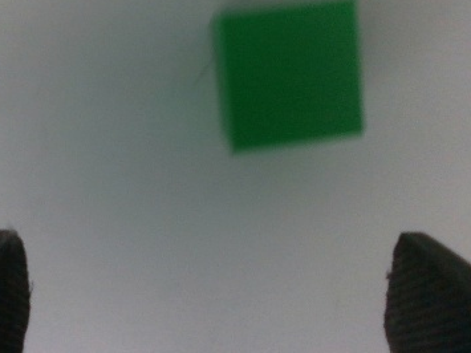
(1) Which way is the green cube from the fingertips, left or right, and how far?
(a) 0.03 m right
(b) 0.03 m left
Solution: a
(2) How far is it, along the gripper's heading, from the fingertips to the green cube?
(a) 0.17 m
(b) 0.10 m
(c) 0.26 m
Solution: b
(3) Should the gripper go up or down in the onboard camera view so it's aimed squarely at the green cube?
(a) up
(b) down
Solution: a
